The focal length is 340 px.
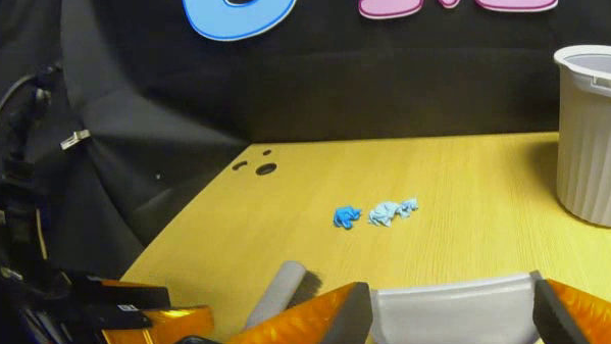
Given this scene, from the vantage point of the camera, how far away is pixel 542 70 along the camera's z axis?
46.1 centimetres

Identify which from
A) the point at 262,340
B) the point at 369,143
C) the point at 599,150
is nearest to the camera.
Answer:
the point at 262,340

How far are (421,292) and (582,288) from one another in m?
0.197

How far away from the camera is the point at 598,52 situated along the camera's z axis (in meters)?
0.325

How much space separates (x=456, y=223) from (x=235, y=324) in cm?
37.3

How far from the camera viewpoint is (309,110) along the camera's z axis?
28.34 inches

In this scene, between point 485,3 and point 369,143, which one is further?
point 369,143

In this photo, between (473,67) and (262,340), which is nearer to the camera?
(262,340)

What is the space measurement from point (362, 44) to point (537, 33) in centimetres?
32.4

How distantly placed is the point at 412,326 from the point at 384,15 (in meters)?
0.532

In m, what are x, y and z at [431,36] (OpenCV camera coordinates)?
(0.207, -0.274, 0.501)

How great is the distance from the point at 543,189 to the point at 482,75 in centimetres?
27.1

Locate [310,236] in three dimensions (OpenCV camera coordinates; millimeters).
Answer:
(3, 117, 529)

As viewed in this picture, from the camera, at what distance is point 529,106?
52.8cm

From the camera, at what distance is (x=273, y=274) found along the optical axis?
18.91 inches

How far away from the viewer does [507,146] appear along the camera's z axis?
58.0 centimetres

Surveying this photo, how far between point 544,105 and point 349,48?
0.418 metres

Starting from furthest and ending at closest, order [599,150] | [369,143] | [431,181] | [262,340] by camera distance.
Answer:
[369,143], [431,181], [599,150], [262,340]

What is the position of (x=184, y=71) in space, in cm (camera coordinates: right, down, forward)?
(-31.5, -24.9, 72.6)

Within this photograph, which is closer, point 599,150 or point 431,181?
point 599,150

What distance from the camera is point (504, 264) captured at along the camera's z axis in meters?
0.345

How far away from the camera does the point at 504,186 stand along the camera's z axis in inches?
18.84

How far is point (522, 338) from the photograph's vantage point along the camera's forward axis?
0.244m
